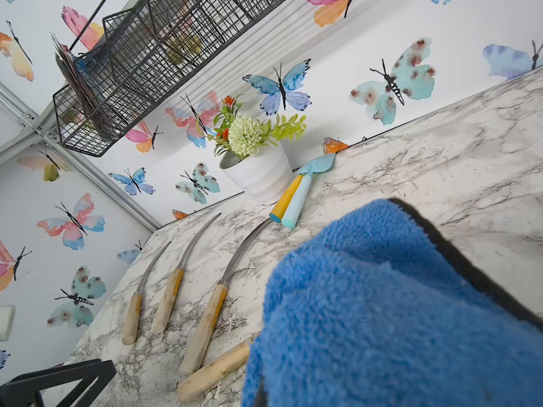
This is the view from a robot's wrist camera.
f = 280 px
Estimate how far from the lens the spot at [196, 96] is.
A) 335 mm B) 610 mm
B
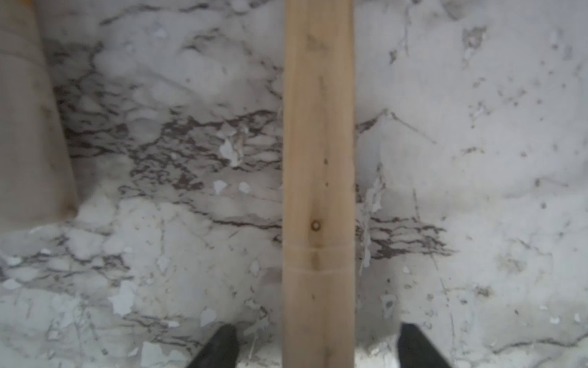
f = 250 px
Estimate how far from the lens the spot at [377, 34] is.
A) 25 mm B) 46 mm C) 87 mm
C
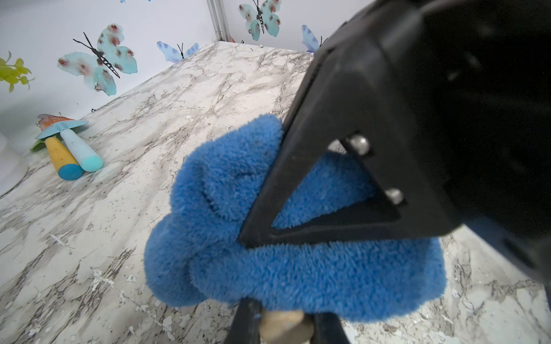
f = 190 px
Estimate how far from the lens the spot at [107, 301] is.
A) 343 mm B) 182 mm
B
